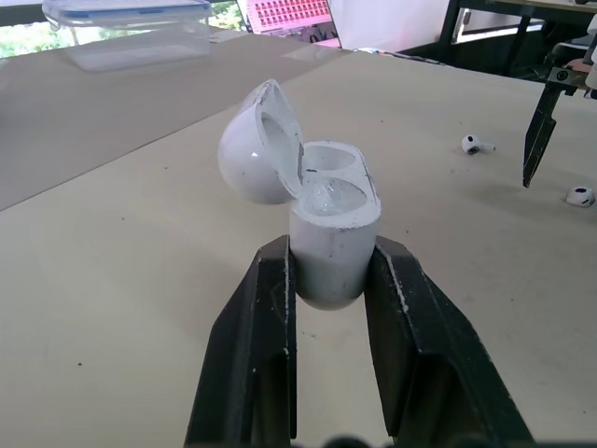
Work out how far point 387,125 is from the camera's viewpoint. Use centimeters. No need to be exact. Somewhere near 37 centimeters.
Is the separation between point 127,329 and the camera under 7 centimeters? no
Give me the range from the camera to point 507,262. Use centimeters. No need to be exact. Roughly 21 centimeters.
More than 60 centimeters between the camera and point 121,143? no
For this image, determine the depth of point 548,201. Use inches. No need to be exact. About 10 inches from the camera.
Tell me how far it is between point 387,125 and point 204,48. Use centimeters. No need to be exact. 34 centimeters or so.
